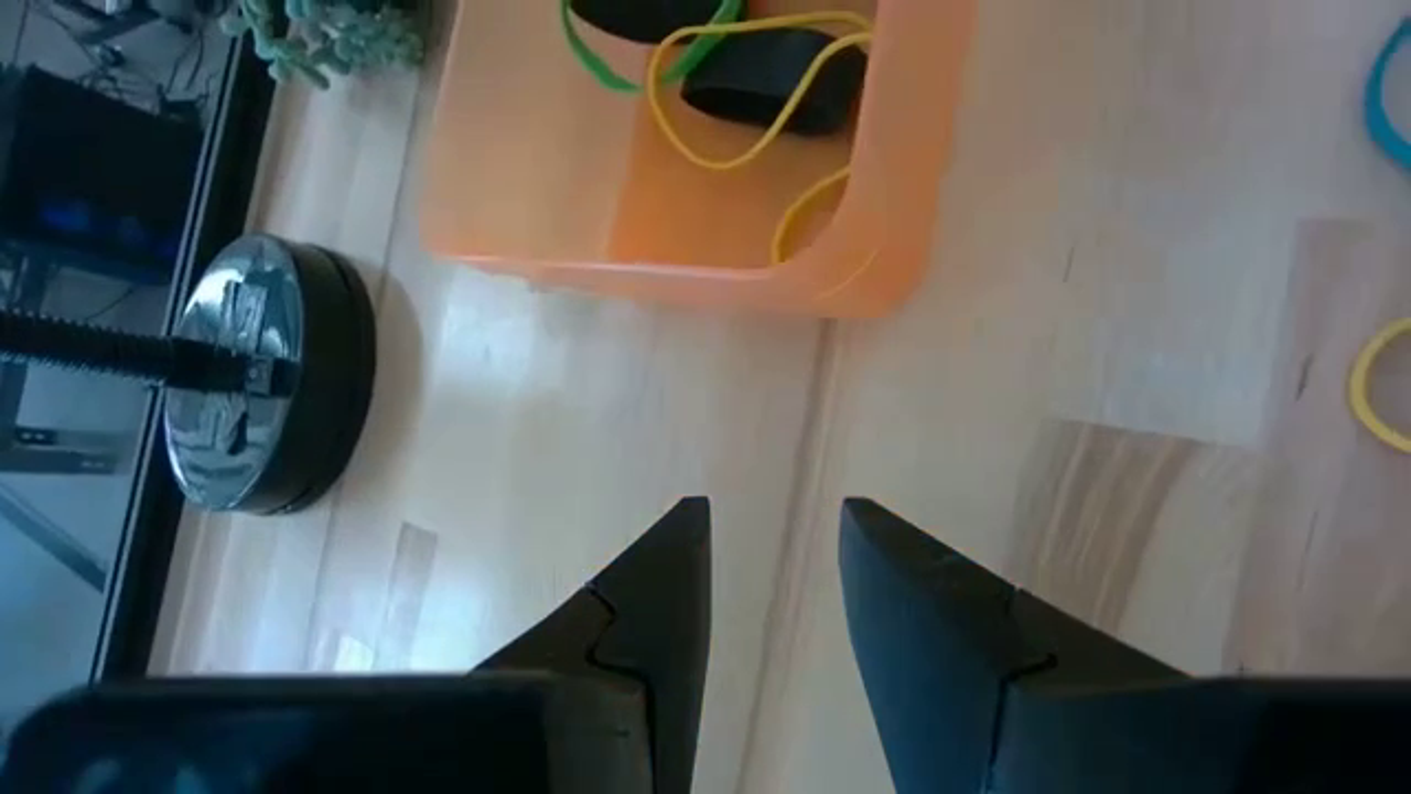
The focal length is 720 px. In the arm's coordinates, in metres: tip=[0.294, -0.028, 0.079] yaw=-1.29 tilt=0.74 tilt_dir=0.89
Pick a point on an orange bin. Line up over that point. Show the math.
Orange bin: at (565, 201)
Where the gripper would land: (903, 545)
Gap right in the picture: about -0.102 m
Gap up in the picture: about 0.115 m
Picture right, in the arm's axes = (cos(yaw), sin(yaw)) = (cos(-1.29), sin(-1.29)) = (0.277, -0.961)
Picture up, in the arm's axes = (-sin(yaw), cos(yaw)) = (0.961, 0.277)
Move = gap right * picture right + gap up * picture up = -0.102 * (0.277, -0.961) + 0.115 * (0.961, 0.277) = (0.082, 0.130) m
Target = tip + move = (0.294, -0.028) + (0.082, 0.130) = (0.376, 0.102) m
Distance to move = sqrt(0.082^2 + 0.130^2) = 0.154 m
Lined up before moving (within 0.02 m)? 0.154 >= 0.02, so no
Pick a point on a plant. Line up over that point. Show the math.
Plant: at (345, 36)
Where the gripper would land: (903, 545)
Gap right in the picture: about -0.209 m
Gap up in the picture: about 0.210 m
Picture right, in the arm's axes = (cos(yaw), sin(yaw)) = (cos(-1.29), sin(-1.29)) = (0.277, -0.961)
Picture up, in the arm's axes = (-sin(yaw), cos(yaw)) = (0.961, 0.277)
Move = gap right * picture right + gap up * picture up = -0.209 * (0.277, -0.961) + 0.210 * (0.961, 0.277) = (0.144, 0.259) m
Target = tip + move = (0.294, -0.028) + (0.144, 0.259) = (0.438, 0.231) m
Distance to move = sqrt(0.144^2 + 0.259^2) = 0.296 m
Lined up before moving (within 0.02 m)? 0.296 >= 0.02, so no
